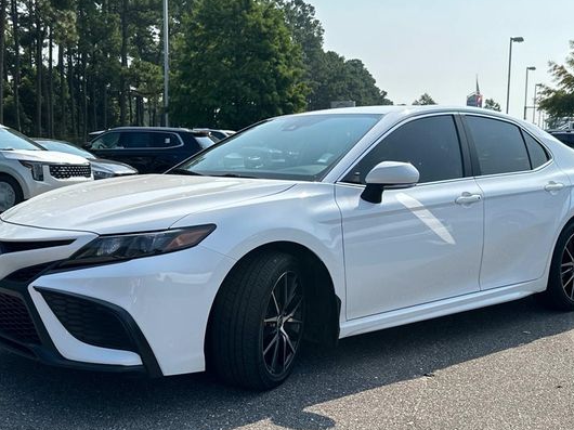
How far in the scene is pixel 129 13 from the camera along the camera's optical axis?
2139 inches

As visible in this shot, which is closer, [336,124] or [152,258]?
[152,258]

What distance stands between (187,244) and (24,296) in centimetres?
79

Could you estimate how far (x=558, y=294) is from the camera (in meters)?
5.48

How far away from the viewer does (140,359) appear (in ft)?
10.7

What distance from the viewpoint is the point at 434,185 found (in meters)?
4.57

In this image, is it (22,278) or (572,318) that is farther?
(572,318)

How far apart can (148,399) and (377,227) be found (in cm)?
159

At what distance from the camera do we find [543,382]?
405 centimetres

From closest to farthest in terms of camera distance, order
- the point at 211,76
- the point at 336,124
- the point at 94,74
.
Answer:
the point at 336,124 < the point at 211,76 < the point at 94,74

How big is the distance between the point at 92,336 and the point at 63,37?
43653 mm

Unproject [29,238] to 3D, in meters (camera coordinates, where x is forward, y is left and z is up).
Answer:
(3.37, 1.23, -0.11)

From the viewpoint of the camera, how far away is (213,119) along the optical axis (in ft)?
106

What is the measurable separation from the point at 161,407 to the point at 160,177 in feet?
5.12

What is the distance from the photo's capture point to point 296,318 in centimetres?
392

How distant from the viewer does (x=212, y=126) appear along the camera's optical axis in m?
32.2

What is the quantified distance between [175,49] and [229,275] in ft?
111

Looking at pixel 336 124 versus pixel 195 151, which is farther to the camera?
pixel 195 151

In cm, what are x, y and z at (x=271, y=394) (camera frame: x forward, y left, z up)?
(374, 8, -96)

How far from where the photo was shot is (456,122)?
4.98m

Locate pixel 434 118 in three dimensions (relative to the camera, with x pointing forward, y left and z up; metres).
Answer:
(4.86, -1.03, 0.67)

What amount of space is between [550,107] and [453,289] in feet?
106

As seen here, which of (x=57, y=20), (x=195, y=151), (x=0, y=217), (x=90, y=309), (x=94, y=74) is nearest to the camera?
(x=90, y=309)
